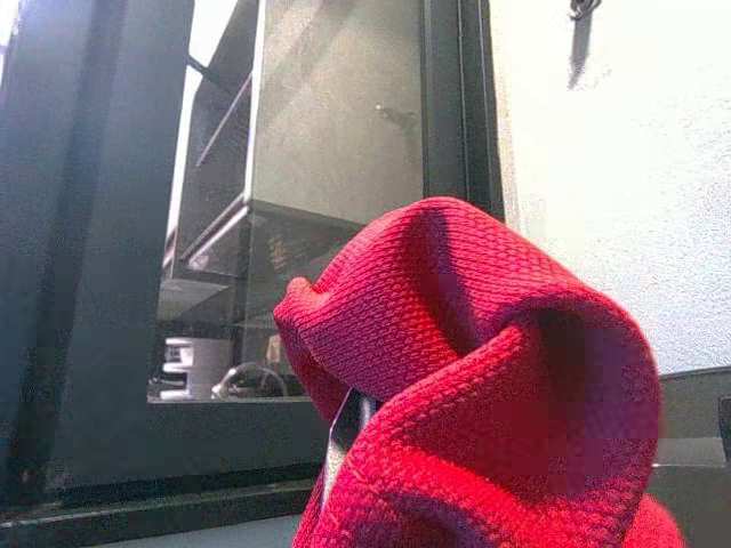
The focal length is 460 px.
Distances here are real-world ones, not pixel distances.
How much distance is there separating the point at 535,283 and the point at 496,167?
25.45 inches

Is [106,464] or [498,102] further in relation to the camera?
[498,102]

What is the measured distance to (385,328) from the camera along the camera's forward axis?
70 mm

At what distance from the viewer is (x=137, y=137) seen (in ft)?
1.282

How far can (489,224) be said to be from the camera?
7.0 centimetres

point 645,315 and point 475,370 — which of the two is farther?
point 645,315

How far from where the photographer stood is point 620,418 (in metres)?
0.061

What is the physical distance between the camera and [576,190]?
573 mm

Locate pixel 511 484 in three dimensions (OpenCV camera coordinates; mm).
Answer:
(19, 29, 61)

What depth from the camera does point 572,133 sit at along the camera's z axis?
588 millimetres

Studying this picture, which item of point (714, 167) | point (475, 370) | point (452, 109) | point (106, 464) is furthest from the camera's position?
point (452, 109)

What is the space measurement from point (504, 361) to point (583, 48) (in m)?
0.663

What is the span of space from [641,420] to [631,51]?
60.2 cm

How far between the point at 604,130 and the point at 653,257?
169 mm

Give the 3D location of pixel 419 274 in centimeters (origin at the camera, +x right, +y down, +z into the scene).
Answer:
(0.8, 0.1, 7.2)

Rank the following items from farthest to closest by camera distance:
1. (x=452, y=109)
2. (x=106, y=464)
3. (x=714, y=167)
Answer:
(x=452, y=109) → (x=714, y=167) → (x=106, y=464)

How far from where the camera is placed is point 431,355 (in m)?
0.069

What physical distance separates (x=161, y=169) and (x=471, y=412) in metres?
0.405

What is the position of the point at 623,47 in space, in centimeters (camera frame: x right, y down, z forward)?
(30.1, -25.9, 53.7)

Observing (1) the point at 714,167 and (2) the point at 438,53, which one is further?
(2) the point at 438,53

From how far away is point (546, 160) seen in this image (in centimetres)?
63.0

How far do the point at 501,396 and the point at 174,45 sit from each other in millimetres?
473

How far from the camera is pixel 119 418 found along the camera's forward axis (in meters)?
0.351
